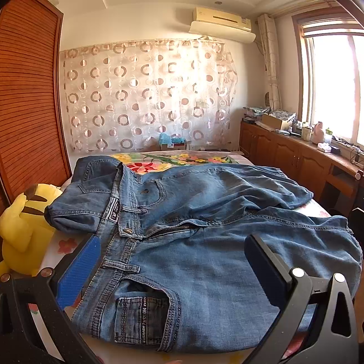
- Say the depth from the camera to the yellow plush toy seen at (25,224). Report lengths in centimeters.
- 35.0 cm
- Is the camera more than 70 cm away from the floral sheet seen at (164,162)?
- yep
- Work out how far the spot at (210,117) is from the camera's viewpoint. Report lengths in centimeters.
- 206.1 cm
